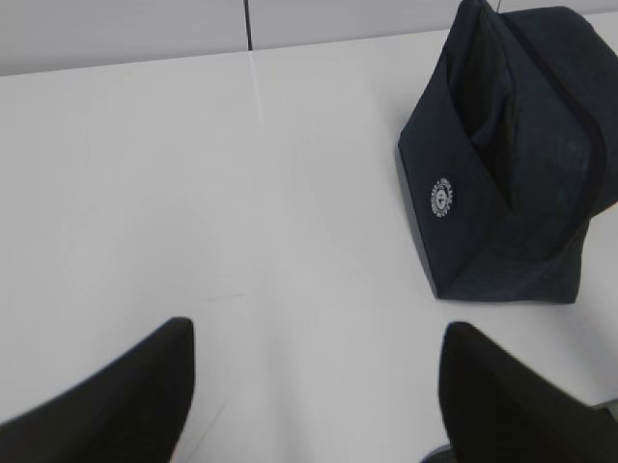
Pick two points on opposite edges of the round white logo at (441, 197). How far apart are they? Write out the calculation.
Real size ≈ 3.4 cm
Edges: (441, 178), (441, 217)
Size in pixels = 217 - 178 = 39 px
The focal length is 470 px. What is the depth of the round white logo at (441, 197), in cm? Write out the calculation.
Distance from the camera = focal length × real size / size in pixels = 470 × 3.4 / 39 = 41.0 cm
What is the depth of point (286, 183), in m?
0.519
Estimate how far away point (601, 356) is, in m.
0.385
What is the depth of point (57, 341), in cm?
38.6
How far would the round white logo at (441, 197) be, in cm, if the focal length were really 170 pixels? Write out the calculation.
Distance from the camera = focal length × real size / size in pixels = 170 × 3.4 / 39 = 14.8 cm
